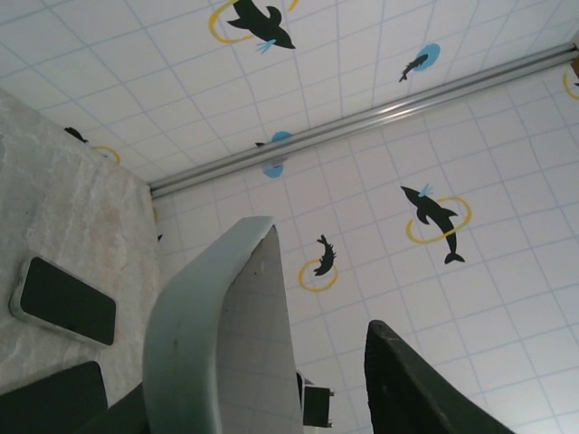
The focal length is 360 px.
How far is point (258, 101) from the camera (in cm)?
64.2
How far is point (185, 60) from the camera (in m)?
0.51
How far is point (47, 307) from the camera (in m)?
0.39
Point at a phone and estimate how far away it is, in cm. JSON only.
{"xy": [51, 298], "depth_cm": 39.7}
